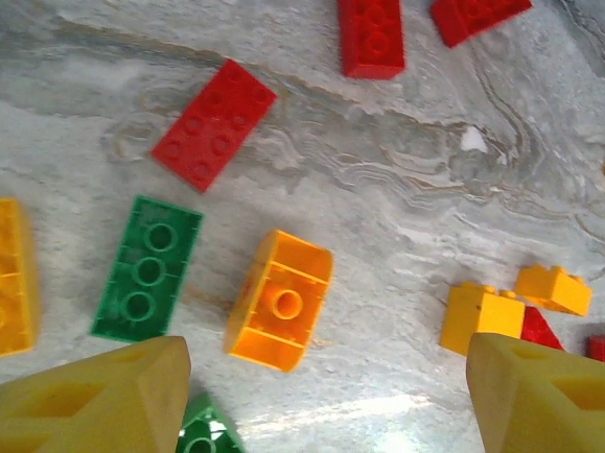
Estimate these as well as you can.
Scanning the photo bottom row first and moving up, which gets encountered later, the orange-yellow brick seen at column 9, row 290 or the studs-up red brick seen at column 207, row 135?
the studs-up red brick
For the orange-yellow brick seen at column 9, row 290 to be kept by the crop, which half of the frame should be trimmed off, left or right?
right
